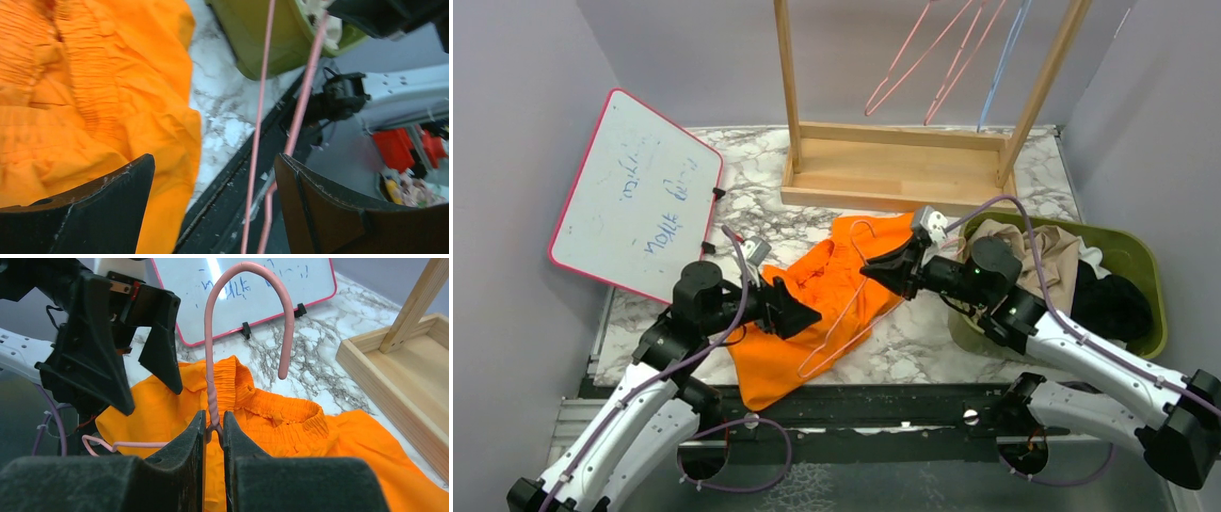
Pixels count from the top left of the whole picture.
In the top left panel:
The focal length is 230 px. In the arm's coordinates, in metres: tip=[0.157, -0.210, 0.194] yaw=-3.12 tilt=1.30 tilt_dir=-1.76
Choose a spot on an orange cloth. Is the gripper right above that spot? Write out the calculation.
Orange cloth: pixel (95, 90)
Going straight down, the gripper lands at: (131, 185)
Gap right in the picture ≈ -0.065 m
Gap up in the picture ≈ 0.088 m
Picture right, in the arm's axes = (cos(yaw), sin(yaw)) = (cos(-3.12), sin(-3.12)) = (-1.000, -0.022)
Picture up, in the arm's axes = (-sin(yaw), cos(yaw)) = (0.022, -1.000)
Move = gap right × picture right + gap up × picture up = -0.065 × (-1.000, -0.022) + 0.088 × (0.022, -1.000) = (0.067, -0.087) m
New position = tip + move = (0.157, -0.210) + (0.067, -0.087) = (0.224, -0.297) m
Length of the move = √(0.067² + (-0.087)²) = 0.110 m
Lined up (within 0.02 m)? 0.110 ≥ 0.02, so no
